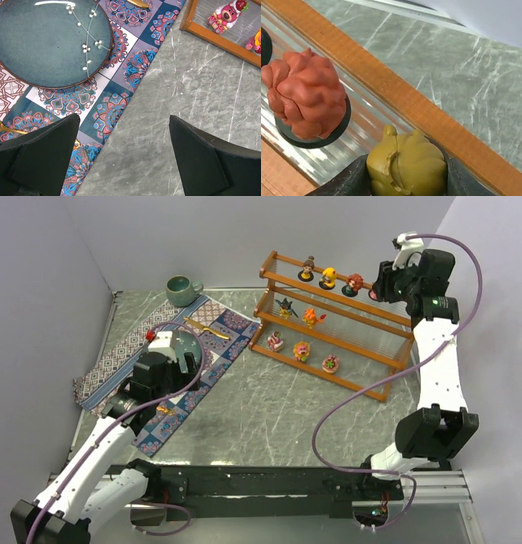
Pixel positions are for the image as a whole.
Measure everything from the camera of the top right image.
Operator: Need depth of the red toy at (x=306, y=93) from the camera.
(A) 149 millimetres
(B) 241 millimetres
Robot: A
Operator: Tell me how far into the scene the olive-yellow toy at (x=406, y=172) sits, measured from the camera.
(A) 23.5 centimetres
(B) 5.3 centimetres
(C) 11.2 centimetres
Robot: C
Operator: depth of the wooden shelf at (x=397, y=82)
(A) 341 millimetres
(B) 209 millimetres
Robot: B
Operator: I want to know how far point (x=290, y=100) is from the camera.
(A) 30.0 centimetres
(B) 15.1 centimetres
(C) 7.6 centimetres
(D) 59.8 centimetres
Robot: B
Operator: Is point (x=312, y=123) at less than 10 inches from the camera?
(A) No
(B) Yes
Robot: B
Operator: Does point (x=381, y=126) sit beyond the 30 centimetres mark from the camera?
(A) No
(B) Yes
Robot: A
